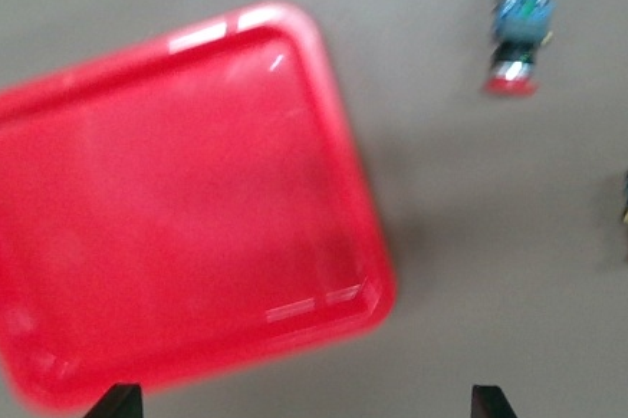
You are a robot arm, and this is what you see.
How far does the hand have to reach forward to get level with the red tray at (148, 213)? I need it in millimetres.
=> 295 millimetres.
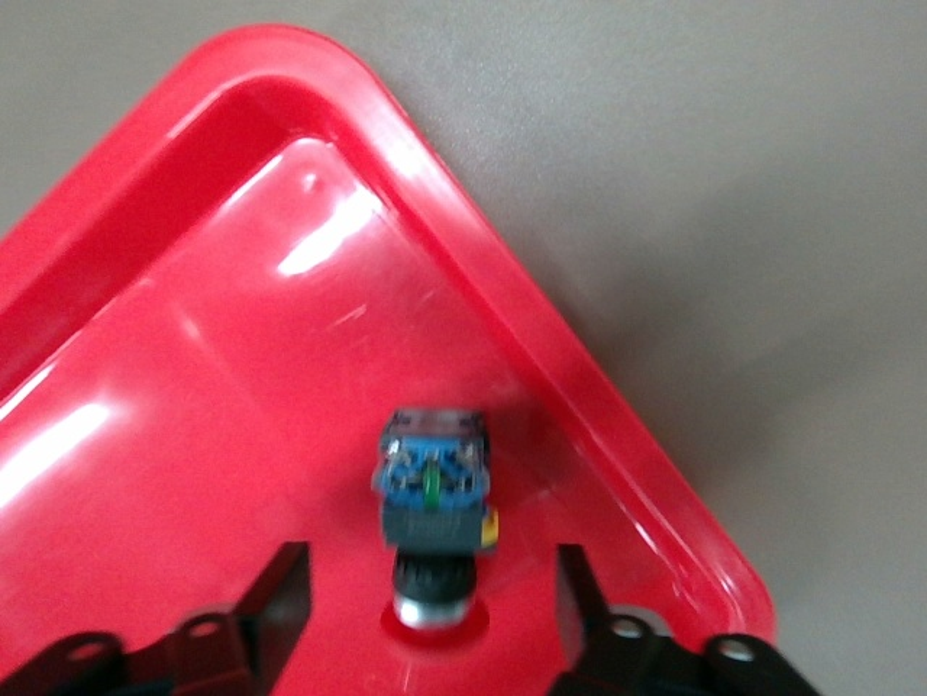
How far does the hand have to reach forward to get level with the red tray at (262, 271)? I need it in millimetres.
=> 34 millimetres.
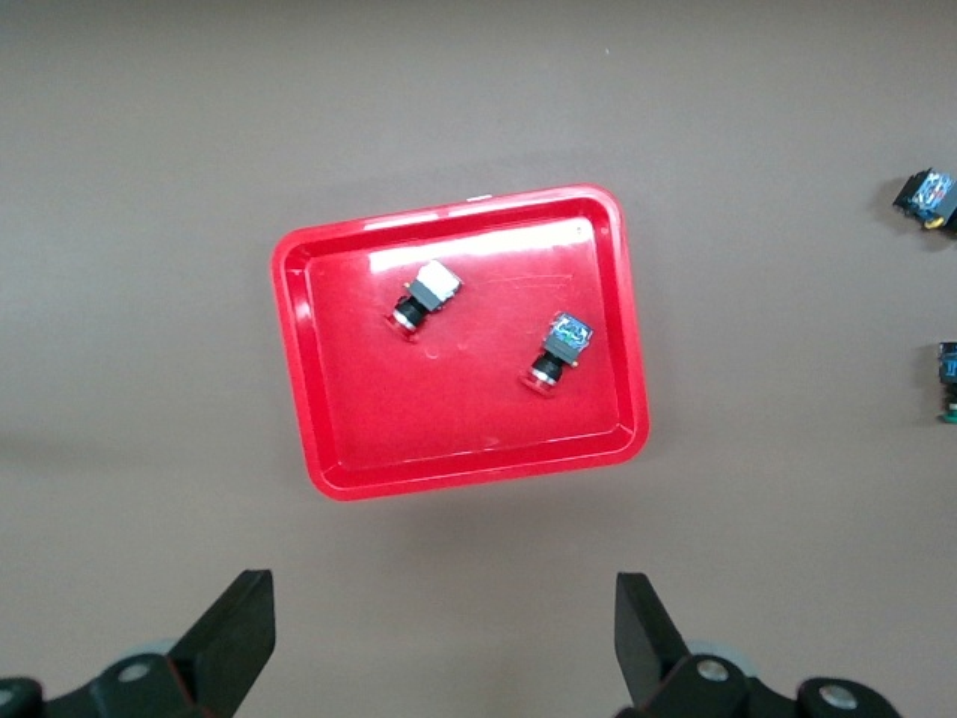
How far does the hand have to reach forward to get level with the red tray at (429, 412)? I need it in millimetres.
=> 414 millimetres.
